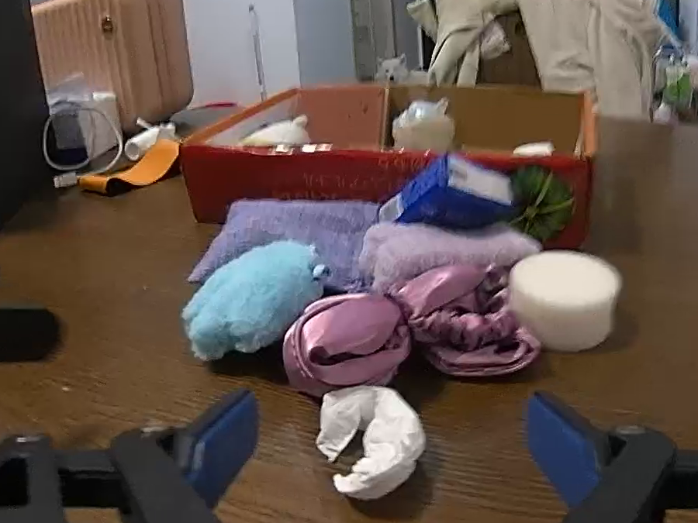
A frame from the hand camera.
The pink satin cloth near x=467, y=332 measures 48mm across.
Ranking the pink suitcase and the lilac fluffy cloth near x=398, y=252 by depth, the farther comes out as the pink suitcase.
The pink satin cloth near x=467, y=332 appears at a camera distance of 275mm.
